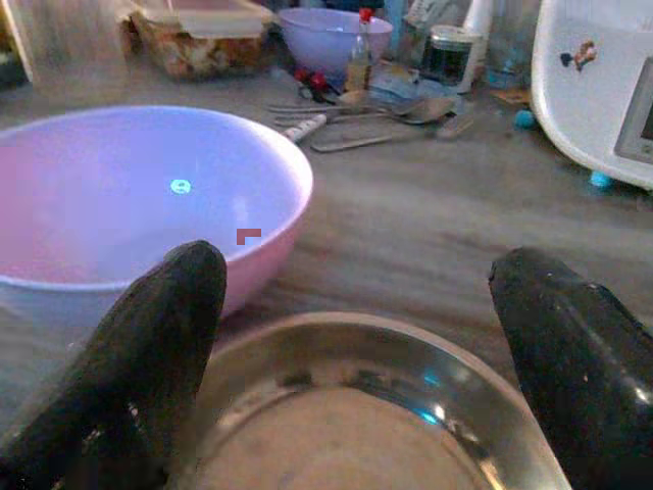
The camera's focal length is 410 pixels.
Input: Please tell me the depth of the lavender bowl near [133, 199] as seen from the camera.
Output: Estimated at 22.2 centimetres.
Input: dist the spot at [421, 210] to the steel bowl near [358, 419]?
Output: Straight line: 17.2 centimetres.
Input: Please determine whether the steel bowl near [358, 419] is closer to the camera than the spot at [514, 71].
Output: yes
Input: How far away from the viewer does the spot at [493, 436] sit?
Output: 14.6 centimetres from the camera.
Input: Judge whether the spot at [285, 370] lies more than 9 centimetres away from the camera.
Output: yes
